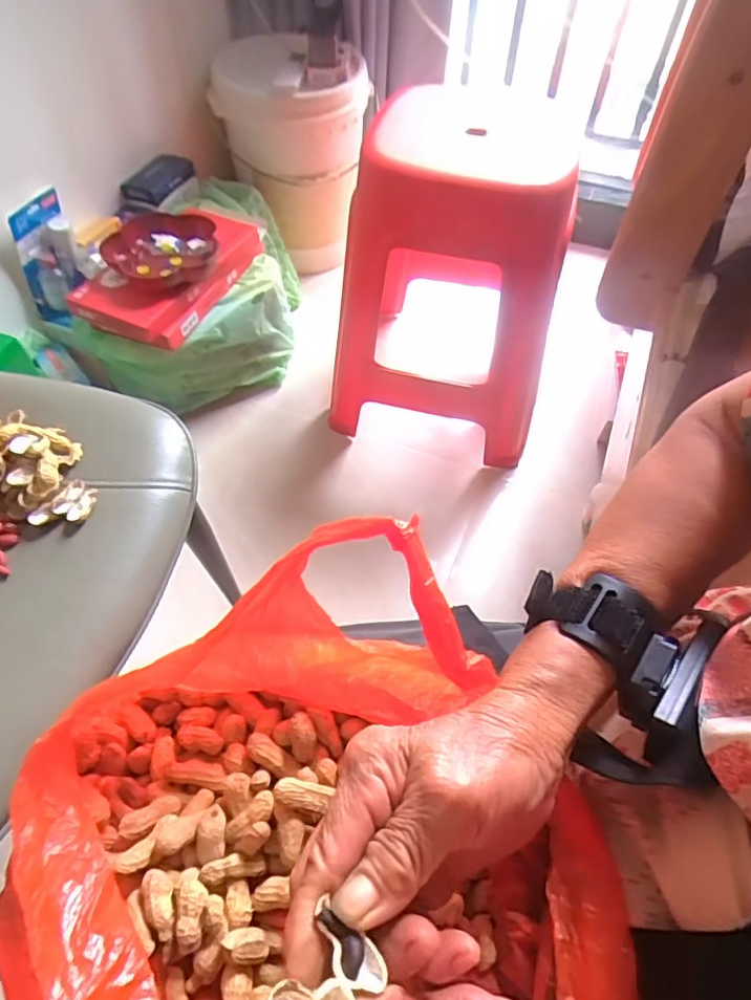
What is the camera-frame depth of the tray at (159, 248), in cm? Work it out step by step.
Opposite edges: (100, 246), (216, 251)
True span across the view: about 19.1 cm
Span in pixels = sqrt((216 - 100)^2 + (251 - 246)^2) = 116 px
Focal length: about 580 px
Depth = focal length * true span / span in pixels = 580 * 19.1 / 116 = 95.5 cm
